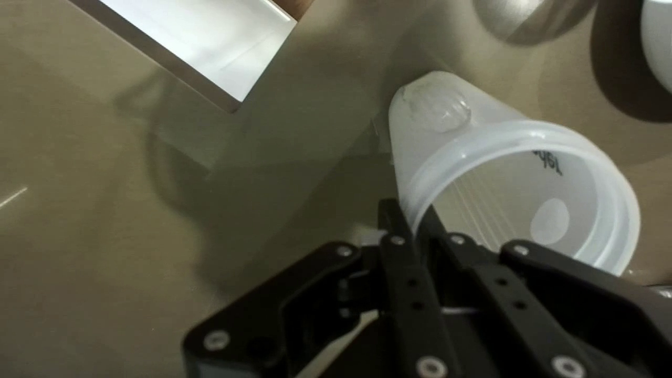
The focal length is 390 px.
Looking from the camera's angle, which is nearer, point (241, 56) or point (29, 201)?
point (241, 56)

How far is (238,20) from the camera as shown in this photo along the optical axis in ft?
0.93

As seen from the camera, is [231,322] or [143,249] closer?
[231,322]

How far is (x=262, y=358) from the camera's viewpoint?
8.7cm

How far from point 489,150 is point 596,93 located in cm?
23.1

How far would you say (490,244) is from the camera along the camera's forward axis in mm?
200

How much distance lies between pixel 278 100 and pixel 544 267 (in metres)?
0.24

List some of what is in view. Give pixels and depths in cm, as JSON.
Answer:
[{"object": "bigger cup", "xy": [480, 144], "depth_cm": 14.6}]

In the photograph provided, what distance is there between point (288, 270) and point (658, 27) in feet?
0.90

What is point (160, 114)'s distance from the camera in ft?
1.03

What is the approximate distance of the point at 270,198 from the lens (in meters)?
0.35

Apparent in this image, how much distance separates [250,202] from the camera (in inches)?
13.98

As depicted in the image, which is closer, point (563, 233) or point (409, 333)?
point (409, 333)

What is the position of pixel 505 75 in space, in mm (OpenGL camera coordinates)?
(131, 90, -302)

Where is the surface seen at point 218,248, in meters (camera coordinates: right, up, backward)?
(-0.118, -0.057, -0.379)

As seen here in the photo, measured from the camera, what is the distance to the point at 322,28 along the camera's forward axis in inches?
11.23

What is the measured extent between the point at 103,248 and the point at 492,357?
1.303 ft

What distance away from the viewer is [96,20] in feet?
0.93
